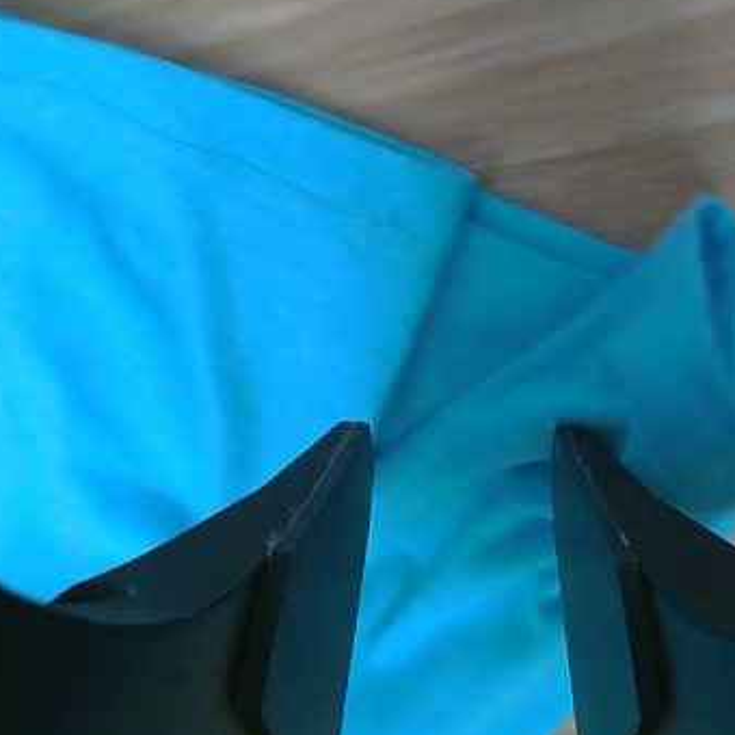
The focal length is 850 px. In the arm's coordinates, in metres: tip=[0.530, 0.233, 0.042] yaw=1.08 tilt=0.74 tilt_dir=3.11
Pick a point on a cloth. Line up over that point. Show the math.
Cloth: pixel (174, 271)
Spot straight below the gripper: (477, 432)
Gap right in the picture ~ -0.068 m
Gap up in the picture ~ 0.026 m
Picture right, in the arm's axes = (cos(yaw), sin(yaw)) = (cos(1.08), sin(1.08)) = (0.471, 0.882)
Picture up, in the arm's axes = (-sin(yaw), cos(yaw)) = (-0.882, 0.471)
Move = gap right * picture right + gap up * picture up = -0.068 * (0.471, 0.882) + 0.026 * (-0.882, 0.471) = (-0.055, -0.048) m
New position = tip + move = (0.530, 0.233) + (-0.055, -0.048) = (0.475, 0.185) m
Distance to move = sqrt((-0.055)**2 + (-0.048)**2) = 0.073 m
Lined up to begin with (within 0.02 m)? 0.073 >= 0.02, so no
